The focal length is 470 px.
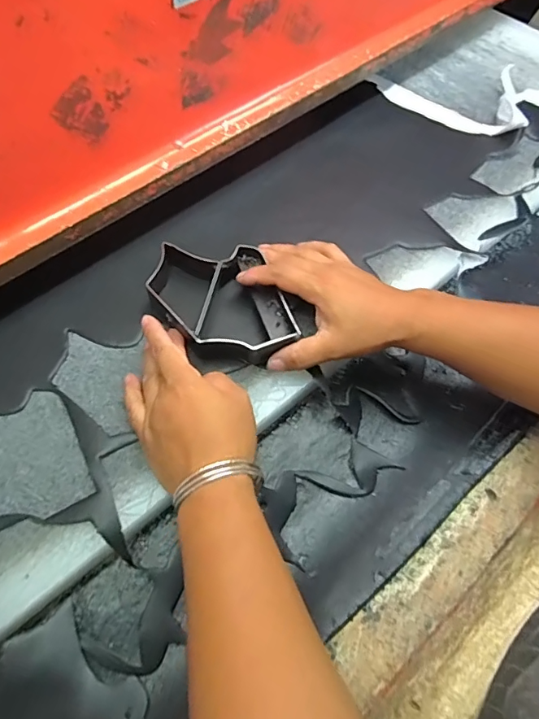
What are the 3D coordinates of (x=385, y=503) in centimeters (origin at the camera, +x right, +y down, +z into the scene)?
(9.0, 11.0, 41.2)

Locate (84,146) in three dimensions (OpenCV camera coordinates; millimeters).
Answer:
(-158, -182, 366)

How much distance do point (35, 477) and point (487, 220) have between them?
0.504 metres

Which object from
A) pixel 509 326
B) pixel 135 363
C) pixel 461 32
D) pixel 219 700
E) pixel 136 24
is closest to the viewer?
pixel 219 700

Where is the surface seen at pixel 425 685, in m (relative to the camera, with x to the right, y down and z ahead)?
(0.093, 0.196, 0.332)

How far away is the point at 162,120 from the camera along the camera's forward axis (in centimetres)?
40.6

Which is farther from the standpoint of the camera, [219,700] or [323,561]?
[323,561]

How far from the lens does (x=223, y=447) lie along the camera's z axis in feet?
1.100

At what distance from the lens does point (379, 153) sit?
21.66 inches

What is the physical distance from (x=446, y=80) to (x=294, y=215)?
0.331 metres

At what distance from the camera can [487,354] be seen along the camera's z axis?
0.386 meters

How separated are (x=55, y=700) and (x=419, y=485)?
0.307 meters

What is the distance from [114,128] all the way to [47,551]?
33.7cm

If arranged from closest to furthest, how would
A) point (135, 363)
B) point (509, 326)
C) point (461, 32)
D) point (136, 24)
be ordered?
point (136, 24)
point (509, 326)
point (135, 363)
point (461, 32)

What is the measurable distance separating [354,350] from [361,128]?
324mm

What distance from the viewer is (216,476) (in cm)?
32.6

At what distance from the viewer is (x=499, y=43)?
66.6cm

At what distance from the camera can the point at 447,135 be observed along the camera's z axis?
0.576 meters

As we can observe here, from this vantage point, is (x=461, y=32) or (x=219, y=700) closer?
(x=219, y=700)

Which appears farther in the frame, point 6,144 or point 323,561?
point 323,561

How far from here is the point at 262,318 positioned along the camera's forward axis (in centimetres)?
42.9

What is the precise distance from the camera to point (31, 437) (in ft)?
1.251

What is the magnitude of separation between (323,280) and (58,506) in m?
0.275
